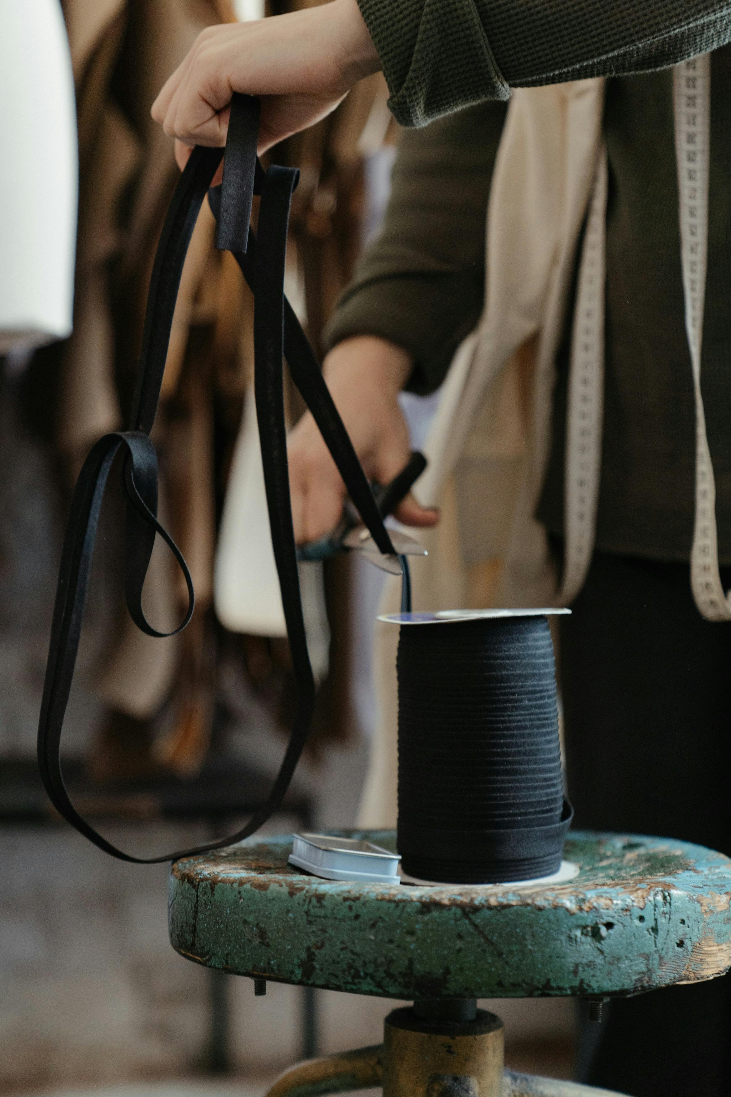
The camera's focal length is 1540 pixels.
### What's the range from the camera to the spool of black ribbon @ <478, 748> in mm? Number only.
830

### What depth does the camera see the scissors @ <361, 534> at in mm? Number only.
1048

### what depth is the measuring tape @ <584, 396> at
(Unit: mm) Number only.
1113

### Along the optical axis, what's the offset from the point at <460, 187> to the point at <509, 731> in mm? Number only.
-356

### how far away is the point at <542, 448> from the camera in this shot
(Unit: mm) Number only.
1181

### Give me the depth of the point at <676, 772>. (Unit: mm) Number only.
1093

